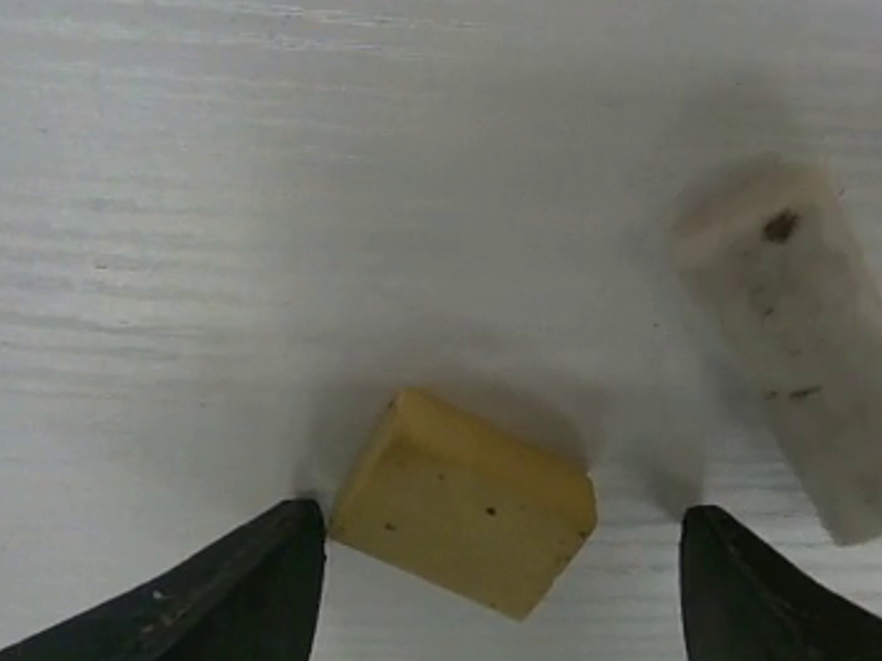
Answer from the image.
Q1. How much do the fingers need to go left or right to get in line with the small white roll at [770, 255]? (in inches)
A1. 1.4 inches to the right

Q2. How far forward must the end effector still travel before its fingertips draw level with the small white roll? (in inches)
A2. around 0.5 inches

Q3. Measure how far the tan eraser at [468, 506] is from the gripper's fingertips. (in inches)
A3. around 0.6 inches

